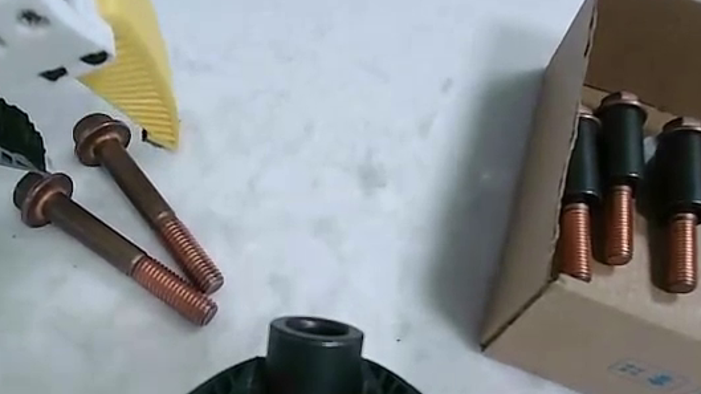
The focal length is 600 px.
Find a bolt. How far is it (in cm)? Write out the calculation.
Location: (43, 200)
Opposite edges: (18, 183), (184, 281)
Size in the image = √((184 − 18)² + (281 − 183)²) = 193 px
Actual size ≈ 5.9 cm
Distance = focal length × actual size / size in the image = 600 × 5.9 / 193 = 18.3 cm
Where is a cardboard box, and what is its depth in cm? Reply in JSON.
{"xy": [667, 357], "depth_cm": 14.8}
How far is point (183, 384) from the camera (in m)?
0.173
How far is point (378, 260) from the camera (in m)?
0.200
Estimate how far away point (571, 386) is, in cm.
17.9
